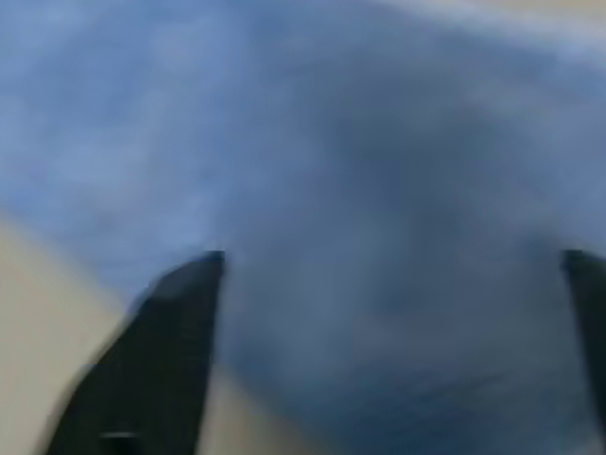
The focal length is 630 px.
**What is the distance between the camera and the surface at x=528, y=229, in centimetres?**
around 15.8 cm

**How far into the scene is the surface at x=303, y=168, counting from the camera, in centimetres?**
around 18.8 cm

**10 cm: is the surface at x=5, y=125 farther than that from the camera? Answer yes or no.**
yes

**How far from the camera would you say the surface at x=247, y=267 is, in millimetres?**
around 187 mm

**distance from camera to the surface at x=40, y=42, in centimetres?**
around 25.1 cm

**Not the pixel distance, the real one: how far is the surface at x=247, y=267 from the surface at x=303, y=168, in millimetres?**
around 34 mm

